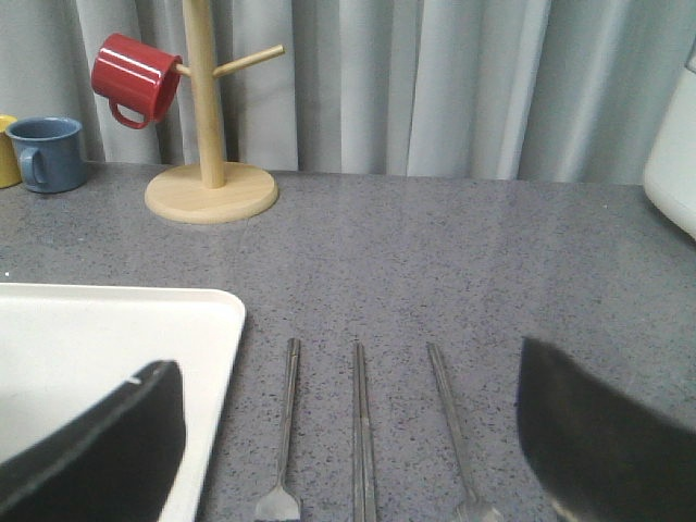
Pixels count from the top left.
- Euclidean the surface at column 67, row 58–the surface at column 629, row 159: 72 centimetres
- distance from camera to the surface at column 629, row 159: 71 centimetres
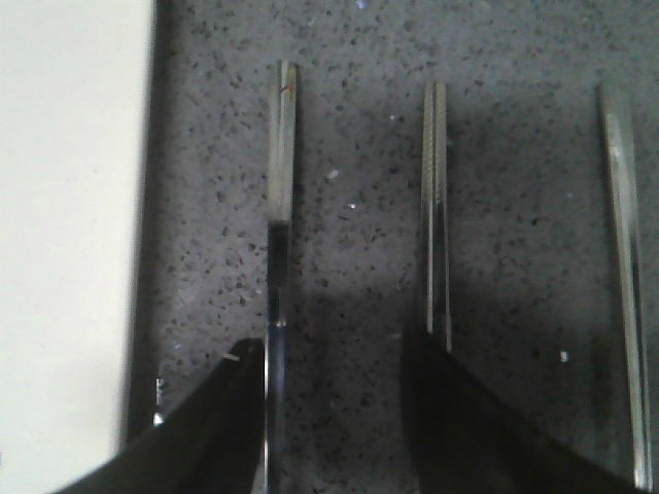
- Euclidean the surface at column 373, row 337–the surface at column 613, row 156: 10 centimetres
- distance from camera to the surface at column 613, row 156: 17 centimetres
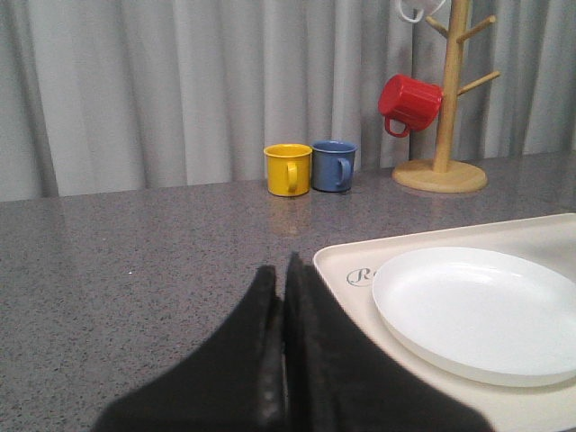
- Euclidean the surface at column 217, row 345–the surface at column 99, row 321: 37 centimetres
- distance from camera to the surface at column 472, row 278: 45 centimetres
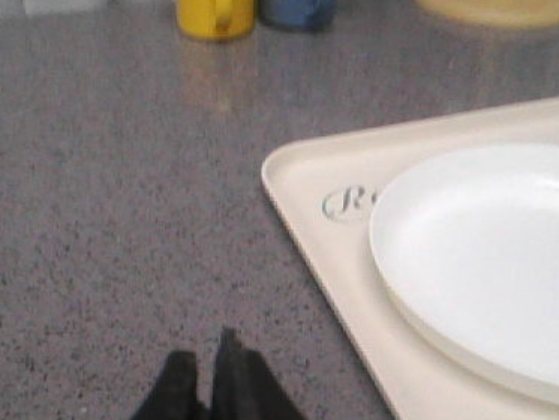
- Euclidean the surface at column 60, row 386–the surface at column 198, row 129: 24 centimetres
- distance from camera to the surface at column 468, row 42: 64 centimetres
